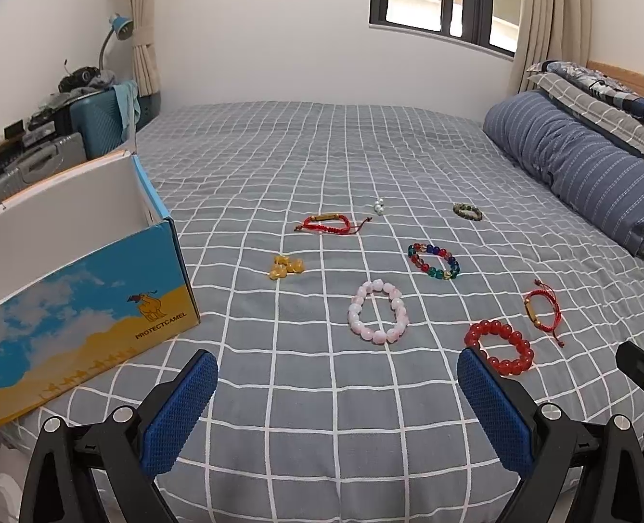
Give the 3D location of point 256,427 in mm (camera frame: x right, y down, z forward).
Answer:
(-49, 119, 187)

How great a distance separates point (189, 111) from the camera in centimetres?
109.6

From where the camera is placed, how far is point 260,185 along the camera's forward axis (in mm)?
540

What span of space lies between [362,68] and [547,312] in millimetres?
1190

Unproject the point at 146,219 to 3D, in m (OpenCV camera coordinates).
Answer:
(-0.264, -0.064, 0.385)

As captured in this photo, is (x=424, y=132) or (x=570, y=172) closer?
(x=570, y=172)

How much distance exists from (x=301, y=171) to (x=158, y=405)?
59.6cm

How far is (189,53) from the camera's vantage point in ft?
3.297

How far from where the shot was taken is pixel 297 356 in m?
0.241

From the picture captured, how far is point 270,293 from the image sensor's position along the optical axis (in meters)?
0.302

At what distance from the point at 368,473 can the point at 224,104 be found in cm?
136.4

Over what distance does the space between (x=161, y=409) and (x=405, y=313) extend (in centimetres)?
24.4

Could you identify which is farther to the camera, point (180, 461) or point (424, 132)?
point (424, 132)

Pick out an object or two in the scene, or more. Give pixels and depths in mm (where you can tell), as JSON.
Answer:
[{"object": "grey checked bed", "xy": [340, 418], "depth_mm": 193}, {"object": "pink bead bracelet", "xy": [378, 312]}]

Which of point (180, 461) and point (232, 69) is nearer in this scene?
point (180, 461)

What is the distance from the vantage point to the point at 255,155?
728 millimetres

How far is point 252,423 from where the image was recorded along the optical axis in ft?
0.622

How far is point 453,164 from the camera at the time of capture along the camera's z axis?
0.748 metres
